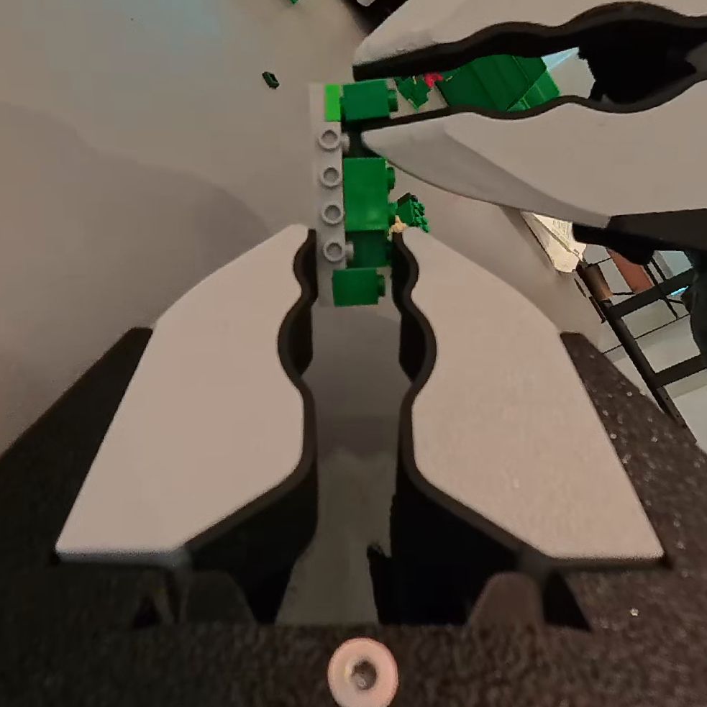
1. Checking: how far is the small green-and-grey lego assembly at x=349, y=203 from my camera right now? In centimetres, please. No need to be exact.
Around 12 centimetres.
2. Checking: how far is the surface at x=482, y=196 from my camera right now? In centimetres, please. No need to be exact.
Around 12 centimetres.
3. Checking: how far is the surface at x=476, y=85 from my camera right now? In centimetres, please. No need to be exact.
Around 72 centimetres.
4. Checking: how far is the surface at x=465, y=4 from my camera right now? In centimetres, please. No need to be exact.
Around 11 centimetres.
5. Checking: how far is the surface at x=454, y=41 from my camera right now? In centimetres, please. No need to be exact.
Around 11 centimetres.
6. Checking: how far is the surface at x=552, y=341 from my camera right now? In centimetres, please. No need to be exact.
Around 9 centimetres.
